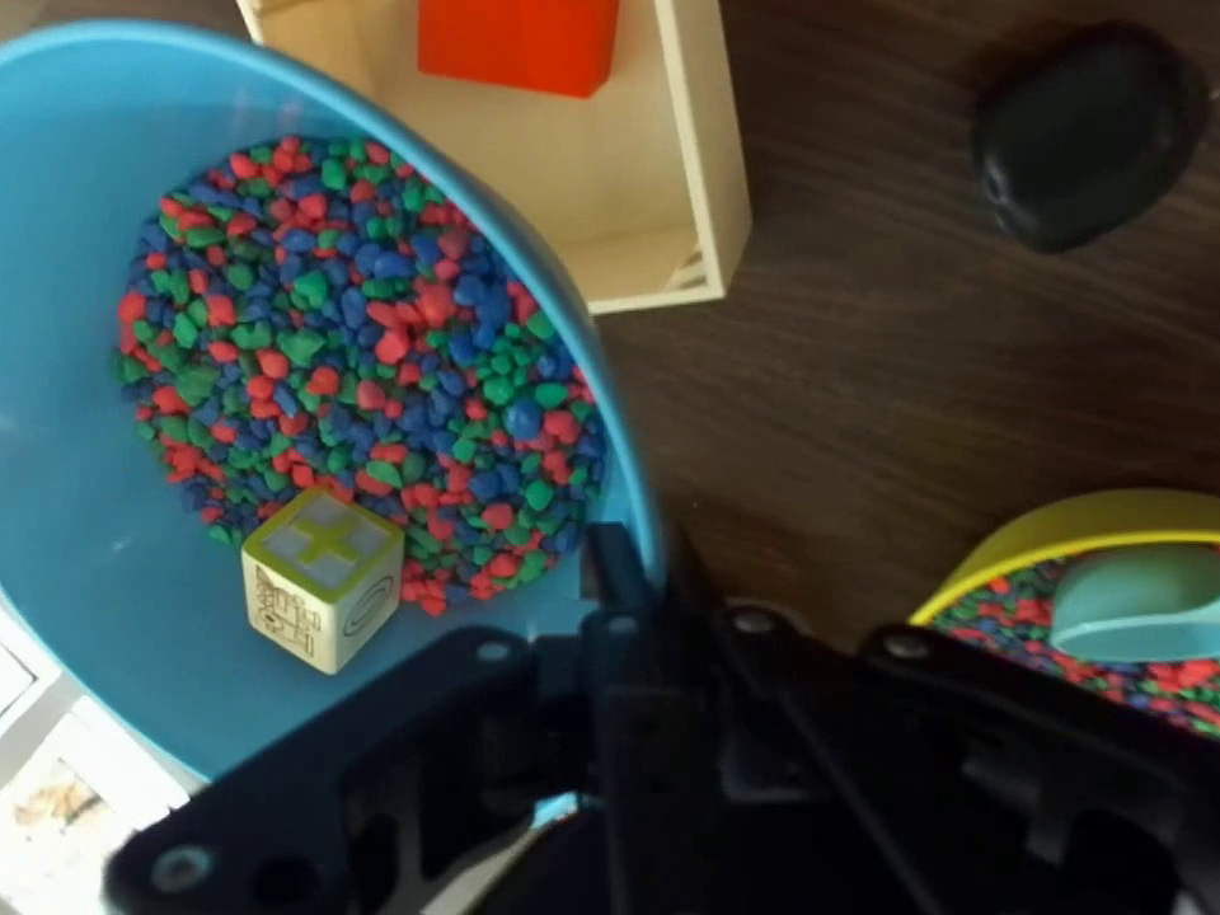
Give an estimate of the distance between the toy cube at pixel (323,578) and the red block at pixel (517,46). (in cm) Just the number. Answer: 18.9
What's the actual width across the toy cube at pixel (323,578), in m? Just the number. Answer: 0.041
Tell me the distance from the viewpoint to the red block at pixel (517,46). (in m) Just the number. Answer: 0.300
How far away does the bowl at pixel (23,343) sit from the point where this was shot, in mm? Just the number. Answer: 216
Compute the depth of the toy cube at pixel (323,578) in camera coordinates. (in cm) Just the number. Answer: 21.5
